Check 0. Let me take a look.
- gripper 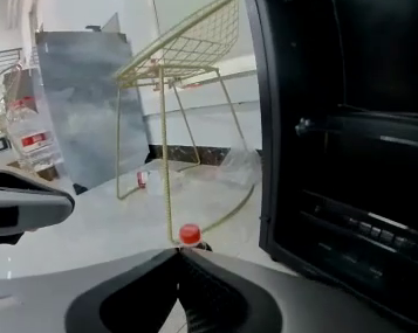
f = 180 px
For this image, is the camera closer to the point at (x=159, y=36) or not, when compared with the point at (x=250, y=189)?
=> nope
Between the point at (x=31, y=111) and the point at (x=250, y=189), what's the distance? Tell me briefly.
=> approx 144.6 cm
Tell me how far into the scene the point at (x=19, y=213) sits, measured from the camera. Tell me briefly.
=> Roughly 9.2 cm.
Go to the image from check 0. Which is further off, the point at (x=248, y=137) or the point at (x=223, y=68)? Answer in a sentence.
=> That would be the point at (x=223, y=68).
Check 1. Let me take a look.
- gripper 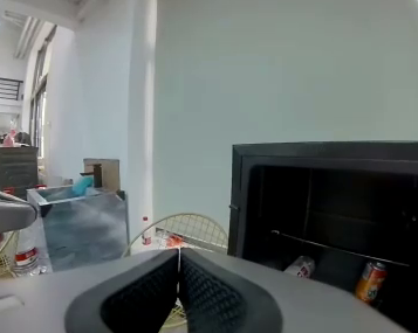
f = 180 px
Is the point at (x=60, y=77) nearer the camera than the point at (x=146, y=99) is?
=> nope
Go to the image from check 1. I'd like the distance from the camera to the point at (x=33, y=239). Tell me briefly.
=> Depth: 89.2 cm.
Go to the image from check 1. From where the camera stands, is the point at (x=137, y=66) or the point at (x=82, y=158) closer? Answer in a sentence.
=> The point at (x=137, y=66) is closer to the camera.
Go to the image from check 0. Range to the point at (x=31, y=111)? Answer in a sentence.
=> It's roughly 83.7 cm from the lens.
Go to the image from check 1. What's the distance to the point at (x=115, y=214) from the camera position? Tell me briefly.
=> Looks like 98.6 cm.
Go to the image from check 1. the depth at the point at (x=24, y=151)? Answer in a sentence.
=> I'd estimate 144.1 cm.
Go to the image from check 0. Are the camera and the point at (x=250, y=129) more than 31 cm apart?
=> yep
